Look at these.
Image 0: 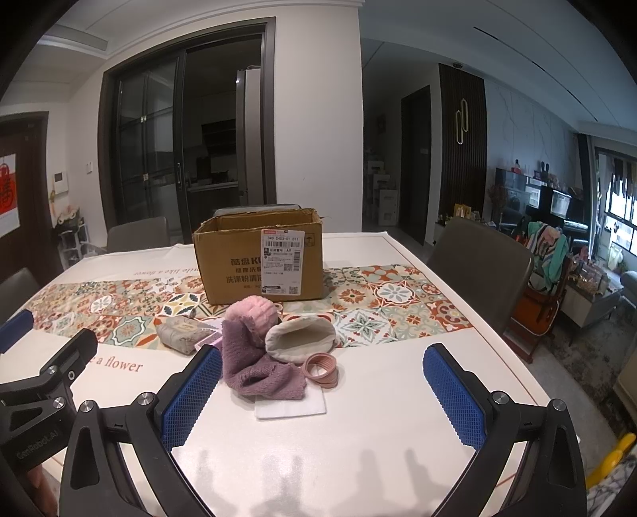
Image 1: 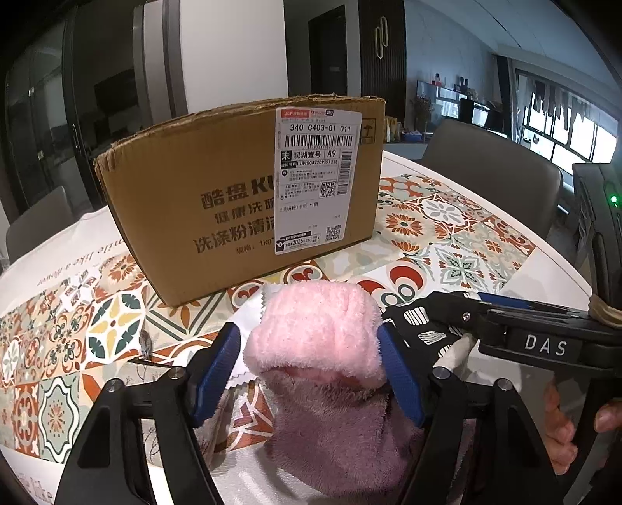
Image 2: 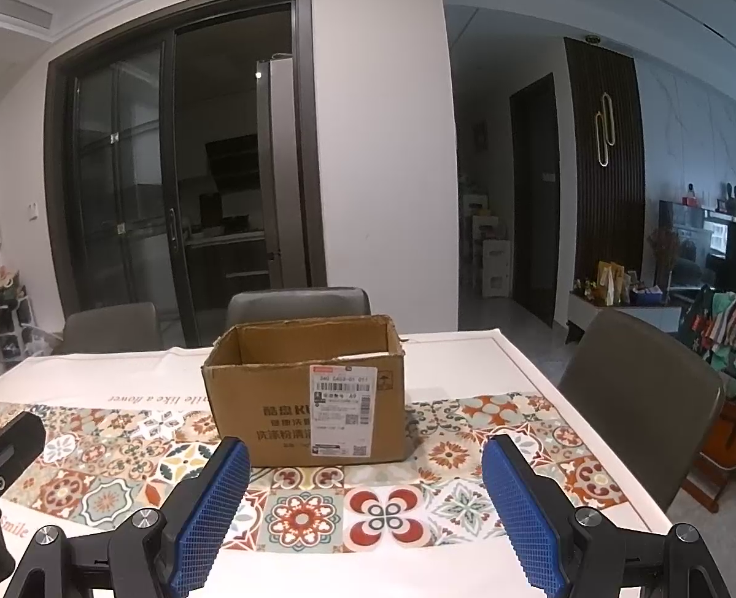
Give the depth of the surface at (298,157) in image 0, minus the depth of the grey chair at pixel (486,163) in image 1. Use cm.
108.0 cm
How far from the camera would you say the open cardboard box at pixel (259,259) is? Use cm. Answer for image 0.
approx. 41.6 cm
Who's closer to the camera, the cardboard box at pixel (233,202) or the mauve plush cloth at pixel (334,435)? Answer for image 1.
the mauve plush cloth
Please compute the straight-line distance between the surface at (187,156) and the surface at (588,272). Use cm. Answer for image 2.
approx. 376.6 cm
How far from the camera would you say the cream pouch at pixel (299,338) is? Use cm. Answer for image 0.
approx. 32.5 cm
